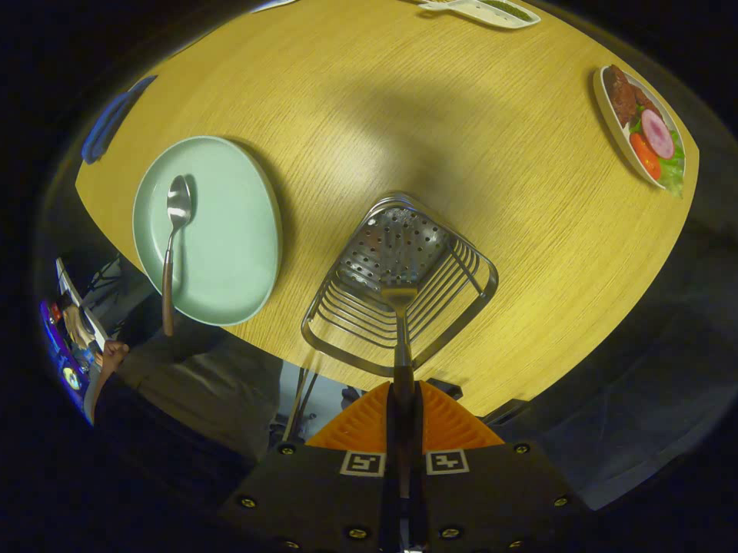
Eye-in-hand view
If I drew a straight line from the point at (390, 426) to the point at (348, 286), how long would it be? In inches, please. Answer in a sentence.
distance from the point at (390, 426) to the point at (348, 286) is roughly 6.0 in
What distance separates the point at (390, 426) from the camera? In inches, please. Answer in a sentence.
Seen from the camera, the point at (390, 426) lies at a depth of 3.5 in.
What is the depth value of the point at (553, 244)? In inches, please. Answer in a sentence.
The point at (553, 244) lies at roughly 7.5 in from the camera.
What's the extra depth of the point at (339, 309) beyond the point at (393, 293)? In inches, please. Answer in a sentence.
Subtracting the depth of the point at (393, 293) from that of the point at (339, 309) gives 1.4 in.
